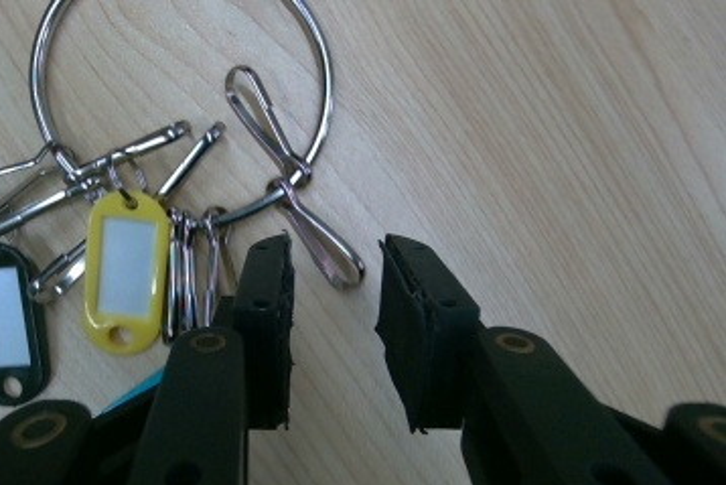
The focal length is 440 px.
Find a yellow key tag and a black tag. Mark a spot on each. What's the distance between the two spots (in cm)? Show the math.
Yellow key tag: pixel (128, 222), depth ≈ 11.8 cm
Black tag: pixel (1, 315), depth ≈ 12.2 cm
Difference in the image plane ≈ 4.5 cm
Depth difference = 12.2 − 11.8 = 0.4 cm
Distance = √(difference in the image plane² + depth difference²) = √(4.5² + 0.4²) = 4.5 cm
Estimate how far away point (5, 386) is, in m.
0.125
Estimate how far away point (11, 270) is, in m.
0.122
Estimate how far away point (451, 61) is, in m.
0.135
